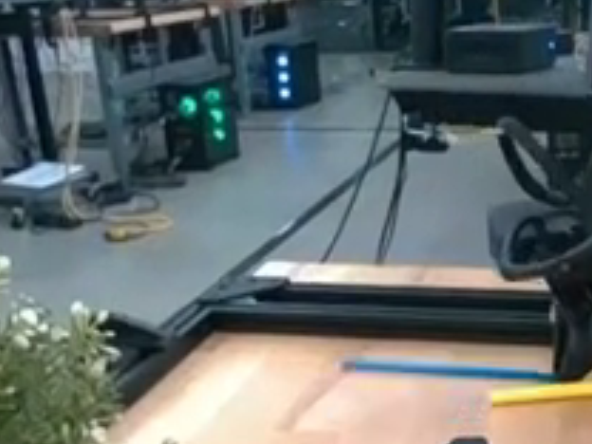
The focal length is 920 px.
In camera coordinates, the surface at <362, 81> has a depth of 566 centimetres.
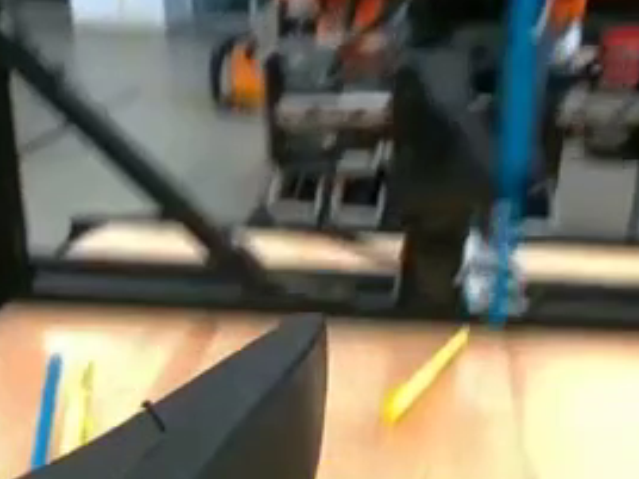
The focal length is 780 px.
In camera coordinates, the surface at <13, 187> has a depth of 65 centimetres.
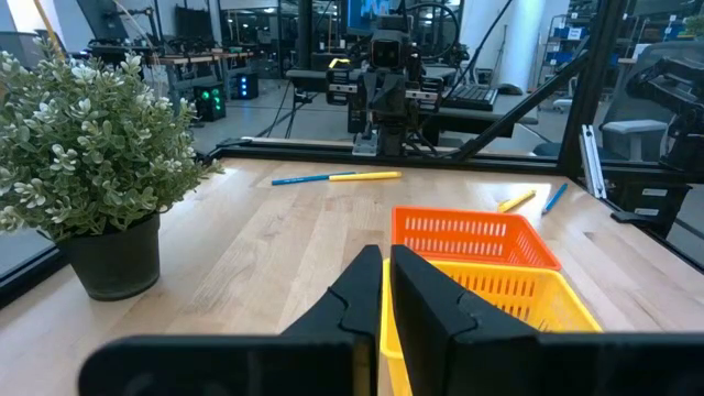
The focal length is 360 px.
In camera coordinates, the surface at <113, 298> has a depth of 34 centimetres.
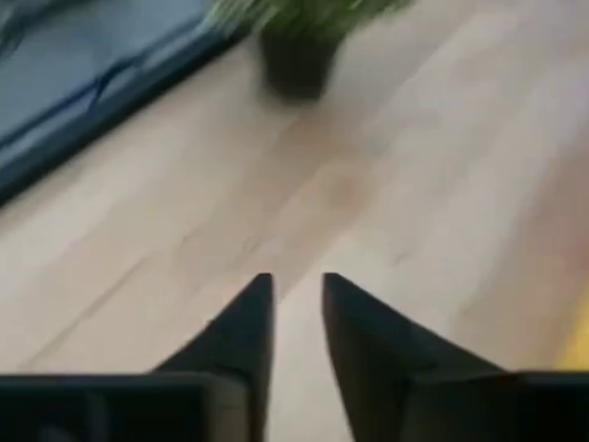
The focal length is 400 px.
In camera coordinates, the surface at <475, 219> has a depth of 30 centimetres.
